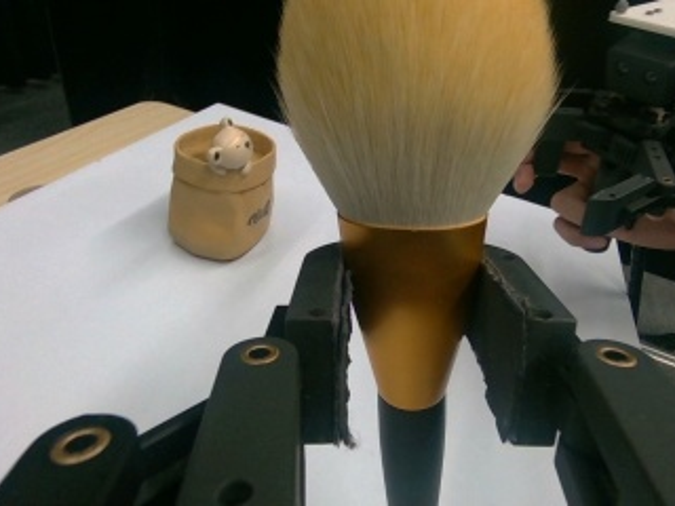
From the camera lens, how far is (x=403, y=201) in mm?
74

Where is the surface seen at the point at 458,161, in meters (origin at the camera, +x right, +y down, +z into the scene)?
(0.019, -0.014, 0.069)

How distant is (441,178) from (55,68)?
269.0cm

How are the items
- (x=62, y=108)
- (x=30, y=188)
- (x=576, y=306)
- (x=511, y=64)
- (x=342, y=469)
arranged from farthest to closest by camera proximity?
(x=62, y=108) → (x=30, y=188) → (x=576, y=306) → (x=342, y=469) → (x=511, y=64)

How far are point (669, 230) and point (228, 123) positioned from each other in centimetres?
32.7

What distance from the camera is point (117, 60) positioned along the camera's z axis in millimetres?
1423

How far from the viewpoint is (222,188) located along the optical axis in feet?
1.050

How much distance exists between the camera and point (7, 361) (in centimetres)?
26.3

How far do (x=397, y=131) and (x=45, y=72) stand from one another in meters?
2.633

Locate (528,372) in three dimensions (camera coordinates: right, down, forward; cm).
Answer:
(2.8, 1.7, 6.5)

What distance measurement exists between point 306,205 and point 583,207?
0.237 meters

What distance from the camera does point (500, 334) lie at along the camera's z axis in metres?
0.073

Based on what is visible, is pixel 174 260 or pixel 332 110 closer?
pixel 332 110

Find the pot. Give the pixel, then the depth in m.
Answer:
[220, 195], 0.323 m

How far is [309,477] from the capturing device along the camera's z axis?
0.235 meters

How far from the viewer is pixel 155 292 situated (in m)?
0.320

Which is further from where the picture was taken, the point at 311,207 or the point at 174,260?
the point at 311,207

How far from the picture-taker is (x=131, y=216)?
38.2cm
